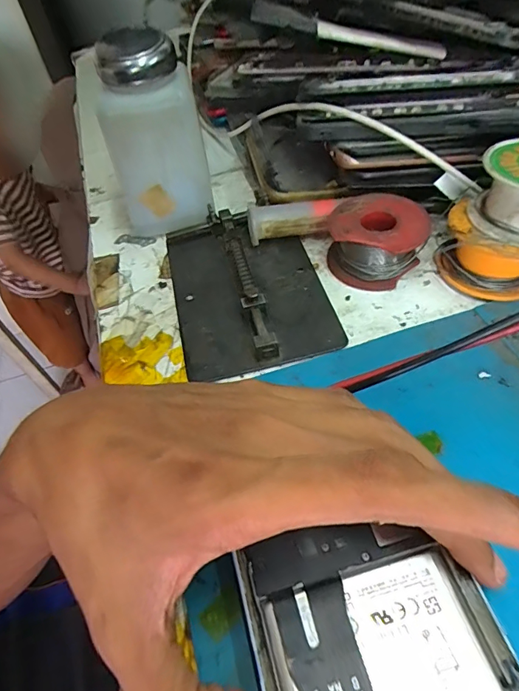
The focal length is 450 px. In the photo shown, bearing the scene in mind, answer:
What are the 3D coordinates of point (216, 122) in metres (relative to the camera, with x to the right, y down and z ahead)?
(-0.037, -0.188, 0.377)

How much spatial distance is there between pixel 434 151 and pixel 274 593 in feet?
0.790

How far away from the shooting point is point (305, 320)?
22.5cm

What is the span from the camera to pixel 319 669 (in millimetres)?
129

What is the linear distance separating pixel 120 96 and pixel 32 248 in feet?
2.943

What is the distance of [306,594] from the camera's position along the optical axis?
0.143m

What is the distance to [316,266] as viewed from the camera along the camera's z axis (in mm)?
255

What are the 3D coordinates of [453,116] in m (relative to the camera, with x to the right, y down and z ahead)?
(0.109, -0.129, 0.252)

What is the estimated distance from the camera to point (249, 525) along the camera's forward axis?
0.111 meters

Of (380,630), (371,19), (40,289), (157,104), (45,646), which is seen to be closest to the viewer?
(380,630)

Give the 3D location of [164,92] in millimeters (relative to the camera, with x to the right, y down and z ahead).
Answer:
(-48, -127, 225)

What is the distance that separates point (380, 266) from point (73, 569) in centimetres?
19.7

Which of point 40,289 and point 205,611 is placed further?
point 40,289

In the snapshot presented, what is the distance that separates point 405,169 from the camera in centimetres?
25.3

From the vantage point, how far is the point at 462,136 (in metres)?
0.251

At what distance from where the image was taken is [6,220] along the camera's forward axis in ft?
2.919

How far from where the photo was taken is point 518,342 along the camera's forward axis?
20.8 cm

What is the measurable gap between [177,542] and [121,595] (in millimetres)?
27

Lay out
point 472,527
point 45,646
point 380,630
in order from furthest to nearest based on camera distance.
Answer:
point 45,646 > point 380,630 > point 472,527

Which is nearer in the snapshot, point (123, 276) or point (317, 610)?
point (317, 610)

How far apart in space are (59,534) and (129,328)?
0.122m

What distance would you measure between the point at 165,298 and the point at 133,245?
58 mm

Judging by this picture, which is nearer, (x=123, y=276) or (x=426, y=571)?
(x=426, y=571)
